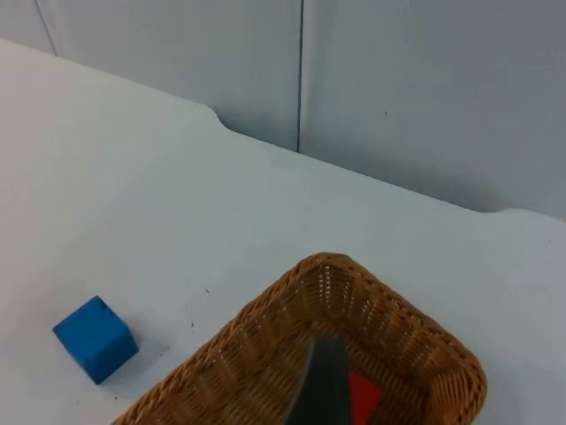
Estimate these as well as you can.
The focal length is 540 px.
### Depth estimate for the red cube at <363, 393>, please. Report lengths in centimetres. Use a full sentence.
From the viewpoint of this photo, the red cube at <363, 393> is 43.8cm away.

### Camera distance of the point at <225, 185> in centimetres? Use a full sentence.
The point at <225, 185> appears at a camera distance of 66.3cm.

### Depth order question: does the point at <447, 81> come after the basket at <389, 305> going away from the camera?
Yes

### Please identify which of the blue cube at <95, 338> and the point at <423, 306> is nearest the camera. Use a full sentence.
Comparing the blue cube at <95, 338> and the point at <423, 306>, the smaller distance from the camera belongs to the blue cube at <95, 338>.

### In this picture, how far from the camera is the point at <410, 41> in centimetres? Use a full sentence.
The point at <410, 41> has a depth from the camera of 54.6cm.

